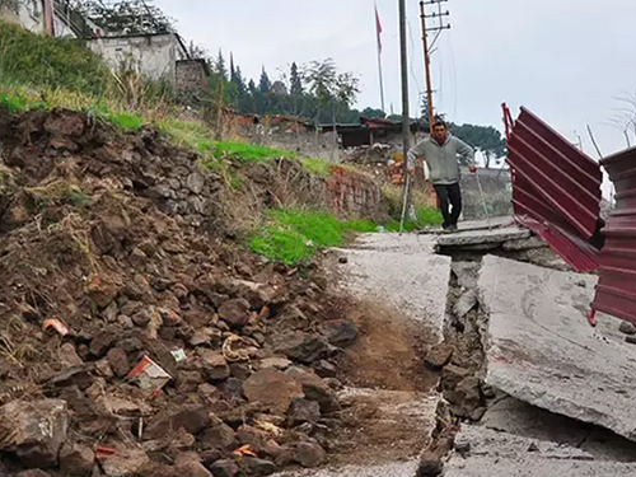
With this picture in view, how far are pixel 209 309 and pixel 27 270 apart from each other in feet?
3.78

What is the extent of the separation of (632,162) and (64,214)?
3.14 metres

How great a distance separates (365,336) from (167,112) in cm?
451

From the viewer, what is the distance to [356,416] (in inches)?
134

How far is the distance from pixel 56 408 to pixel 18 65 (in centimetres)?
781

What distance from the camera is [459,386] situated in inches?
134

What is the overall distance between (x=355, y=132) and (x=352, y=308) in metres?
22.4

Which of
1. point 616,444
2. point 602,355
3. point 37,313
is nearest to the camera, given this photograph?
point 616,444

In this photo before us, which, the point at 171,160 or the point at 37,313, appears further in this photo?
the point at 171,160

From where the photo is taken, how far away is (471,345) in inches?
179

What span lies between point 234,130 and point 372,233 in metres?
2.80

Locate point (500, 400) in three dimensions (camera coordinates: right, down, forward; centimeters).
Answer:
(89, 79, 321)

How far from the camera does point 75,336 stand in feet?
10.9

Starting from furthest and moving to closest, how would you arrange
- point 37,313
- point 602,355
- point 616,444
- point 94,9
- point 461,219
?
point 94,9 → point 461,219 → point 602,355 → point 37,313 → point 616,444

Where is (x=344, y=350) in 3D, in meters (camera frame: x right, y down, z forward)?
(0.17, 0.73, 4.31)

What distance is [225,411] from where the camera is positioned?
311 cm

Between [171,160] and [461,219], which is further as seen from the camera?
[461,219]

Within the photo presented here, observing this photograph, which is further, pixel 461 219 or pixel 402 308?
pixel 461 219

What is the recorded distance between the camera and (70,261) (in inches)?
148

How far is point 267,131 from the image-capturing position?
13.2 meters

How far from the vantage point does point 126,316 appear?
144 inches

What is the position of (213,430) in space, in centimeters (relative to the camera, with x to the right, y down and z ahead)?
(-45, 82, 282)

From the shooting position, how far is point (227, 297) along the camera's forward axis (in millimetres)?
4389
